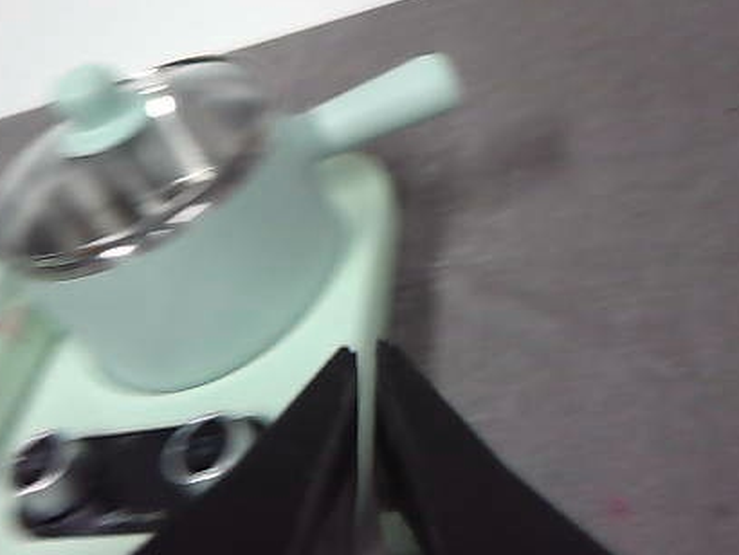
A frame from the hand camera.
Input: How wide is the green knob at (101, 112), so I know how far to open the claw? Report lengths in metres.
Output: 0.039 metres.
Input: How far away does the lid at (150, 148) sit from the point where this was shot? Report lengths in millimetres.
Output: 396 millimetres.
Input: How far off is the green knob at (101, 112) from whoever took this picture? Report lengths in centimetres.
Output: 37.3 centimetres.
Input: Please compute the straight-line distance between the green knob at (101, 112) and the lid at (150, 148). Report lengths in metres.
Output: 0.032 metres.
